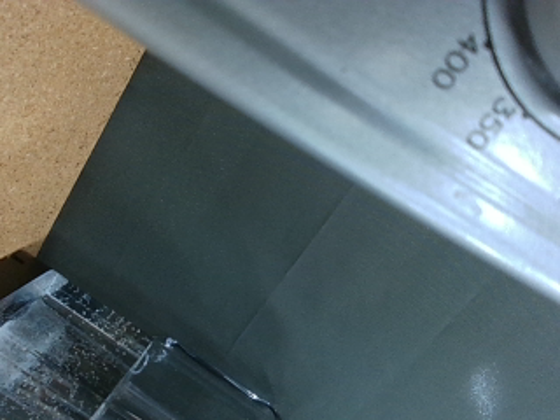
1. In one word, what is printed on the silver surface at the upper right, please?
Numbers
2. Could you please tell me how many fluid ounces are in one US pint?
There are 16 US fluid ounces in one US pint.
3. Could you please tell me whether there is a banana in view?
No, there isn't.
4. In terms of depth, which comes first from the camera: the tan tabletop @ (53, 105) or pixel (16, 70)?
Pixel (16, 70).
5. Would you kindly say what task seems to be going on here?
A gripper seems to be working close to a silver appliance, perhaps to operate it, though the exact task is unclear.
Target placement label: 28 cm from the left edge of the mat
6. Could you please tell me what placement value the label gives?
28 cm
